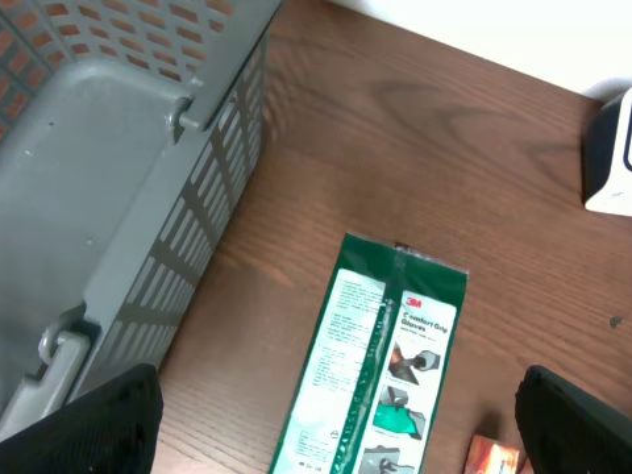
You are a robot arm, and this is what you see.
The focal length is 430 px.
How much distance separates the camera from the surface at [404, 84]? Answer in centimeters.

51.0 cm.

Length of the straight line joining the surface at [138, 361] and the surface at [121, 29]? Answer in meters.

0.311 m.

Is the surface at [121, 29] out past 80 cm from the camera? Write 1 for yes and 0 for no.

0

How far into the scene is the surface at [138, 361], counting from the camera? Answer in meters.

0.297 m.

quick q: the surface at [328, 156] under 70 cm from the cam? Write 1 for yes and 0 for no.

1

